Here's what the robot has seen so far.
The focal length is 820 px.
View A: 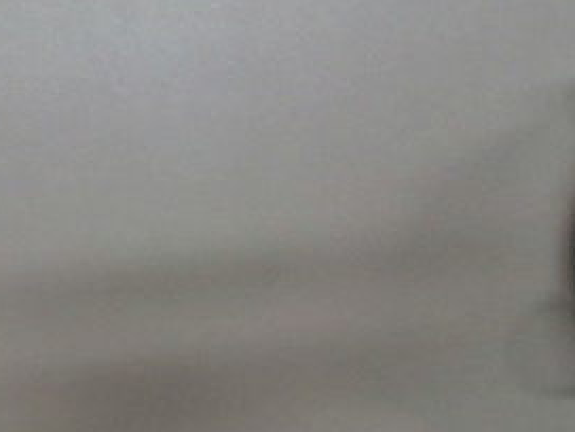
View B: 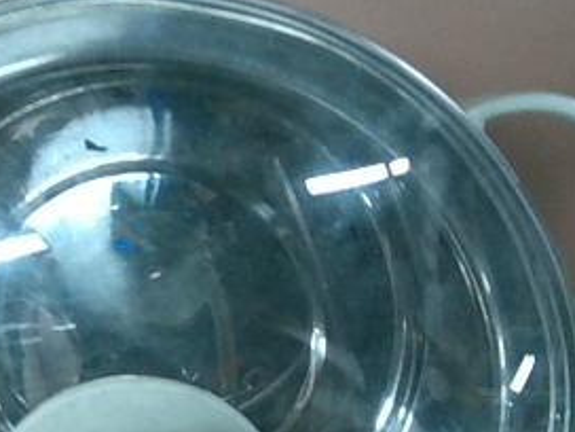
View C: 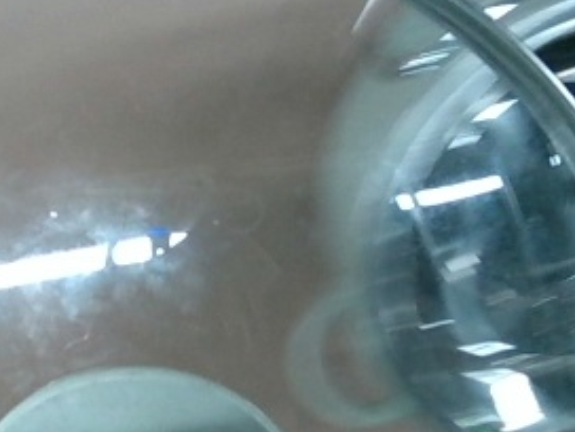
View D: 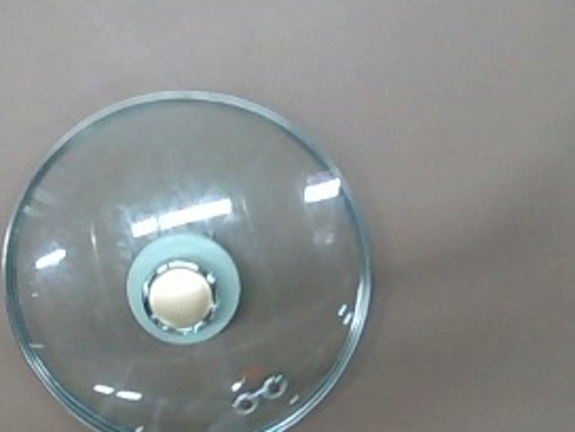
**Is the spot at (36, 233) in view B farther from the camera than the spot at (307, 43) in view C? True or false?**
false

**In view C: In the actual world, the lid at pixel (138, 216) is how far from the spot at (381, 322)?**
roughly 16.9 centimeters

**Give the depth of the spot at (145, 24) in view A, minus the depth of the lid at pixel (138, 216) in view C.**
8.4 centimeters

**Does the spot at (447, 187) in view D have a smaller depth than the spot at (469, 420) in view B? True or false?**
false

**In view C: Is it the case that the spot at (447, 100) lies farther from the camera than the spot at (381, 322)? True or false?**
false

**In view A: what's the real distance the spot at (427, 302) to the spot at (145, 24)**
roughly 26.6 centimeters

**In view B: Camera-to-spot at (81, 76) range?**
roughly 21.1 centimeters

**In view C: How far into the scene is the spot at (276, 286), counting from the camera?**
roughly 47.3 centimeters

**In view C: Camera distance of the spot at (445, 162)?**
roughly 28.9 centimeters

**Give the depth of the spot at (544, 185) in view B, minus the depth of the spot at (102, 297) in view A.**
-19.0 centimeters

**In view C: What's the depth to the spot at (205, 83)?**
roughly 42.2 centimeters

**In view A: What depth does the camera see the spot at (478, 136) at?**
roughly 56.2 centimeters

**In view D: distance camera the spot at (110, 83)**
roughly 51.0 centimeters

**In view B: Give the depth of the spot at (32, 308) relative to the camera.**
roughly 25.0 centimeters

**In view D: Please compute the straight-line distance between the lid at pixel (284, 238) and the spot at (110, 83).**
roughly 14.8 centimeters

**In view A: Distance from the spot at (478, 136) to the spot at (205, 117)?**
roughly 18.1 centimeters

